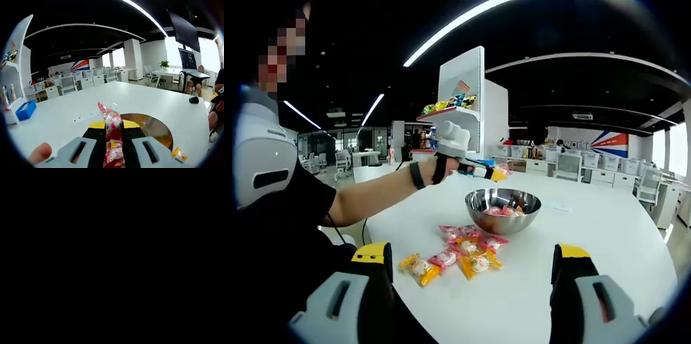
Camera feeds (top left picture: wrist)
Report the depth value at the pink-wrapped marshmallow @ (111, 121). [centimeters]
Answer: About 8.8 cm.
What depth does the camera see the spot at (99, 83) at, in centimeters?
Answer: About 243.3 cm.
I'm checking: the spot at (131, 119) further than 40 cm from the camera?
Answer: No.
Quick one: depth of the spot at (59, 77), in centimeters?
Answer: About 164.8 cm.
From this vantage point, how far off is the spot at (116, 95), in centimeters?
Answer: About 59.4 cm.
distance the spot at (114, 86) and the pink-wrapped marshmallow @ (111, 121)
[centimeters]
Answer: About 80.9 cm.
